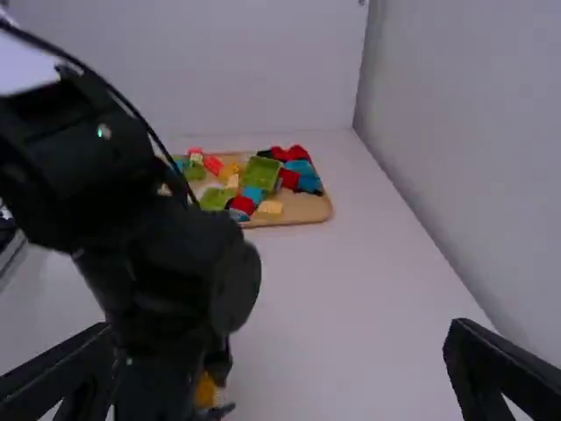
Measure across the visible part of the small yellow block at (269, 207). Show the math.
True span ≈ 4.3 cm
Endpoints: (259, 205), (283, 210)
Span in pixels = √((283 - 259)² + (210 - 205)²) = 25 px
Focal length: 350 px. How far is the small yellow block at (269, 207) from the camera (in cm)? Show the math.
Distance = focal length × true span / span in pixels = 350 × 4.3 / 25 = 60.2 cm
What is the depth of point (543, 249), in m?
0.401
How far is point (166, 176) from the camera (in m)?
0.240
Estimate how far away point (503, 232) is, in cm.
46.1
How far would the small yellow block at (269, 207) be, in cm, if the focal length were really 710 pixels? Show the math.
Distance = focal length × true span / span in pixels = 710 × 4.3 / 25 = 122.1 cm
